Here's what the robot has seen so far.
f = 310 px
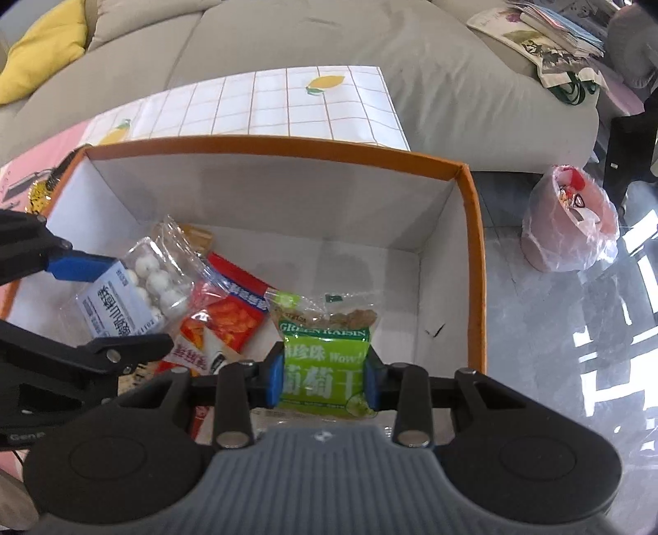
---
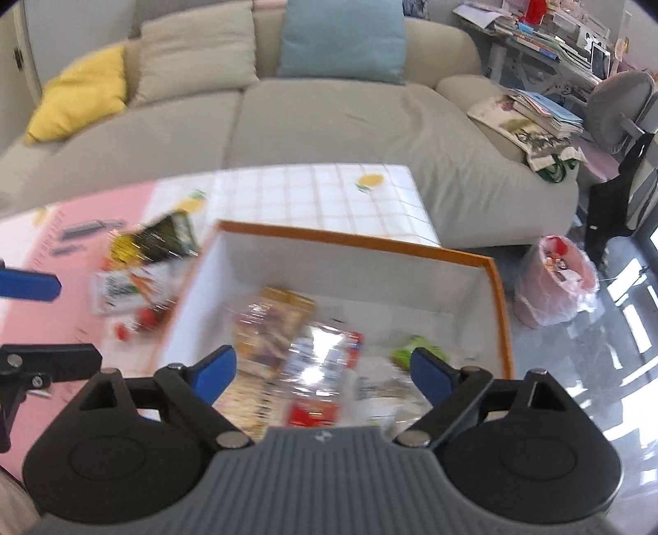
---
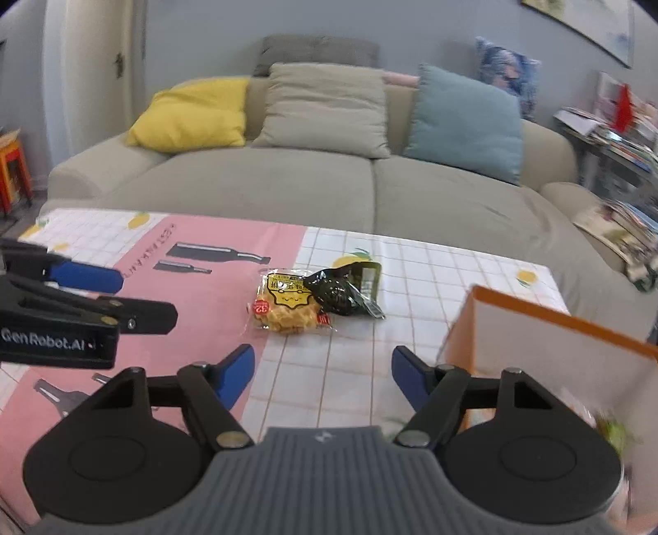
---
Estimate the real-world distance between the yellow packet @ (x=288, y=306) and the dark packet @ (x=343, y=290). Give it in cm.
6.6
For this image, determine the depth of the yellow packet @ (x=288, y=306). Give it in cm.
34.6
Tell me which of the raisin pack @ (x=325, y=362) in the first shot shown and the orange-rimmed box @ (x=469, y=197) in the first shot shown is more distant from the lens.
orange-rimmed box
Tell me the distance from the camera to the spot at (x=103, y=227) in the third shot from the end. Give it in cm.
23.1
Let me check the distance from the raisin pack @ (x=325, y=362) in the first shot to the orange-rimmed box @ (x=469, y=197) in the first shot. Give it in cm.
11.9
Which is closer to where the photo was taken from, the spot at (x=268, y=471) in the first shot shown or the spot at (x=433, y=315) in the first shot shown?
spot at (x=268, y=471) in the first shot shown
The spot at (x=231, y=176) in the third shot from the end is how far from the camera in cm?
20.2
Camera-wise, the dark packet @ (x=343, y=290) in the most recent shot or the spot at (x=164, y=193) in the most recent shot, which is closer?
dark packet @ (x=343, y=290) in the most recent shot
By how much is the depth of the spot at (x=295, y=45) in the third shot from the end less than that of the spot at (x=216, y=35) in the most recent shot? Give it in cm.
64.2
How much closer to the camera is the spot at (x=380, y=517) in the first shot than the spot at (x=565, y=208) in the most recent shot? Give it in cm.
83.8
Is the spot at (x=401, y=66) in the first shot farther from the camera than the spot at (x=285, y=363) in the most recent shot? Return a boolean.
True
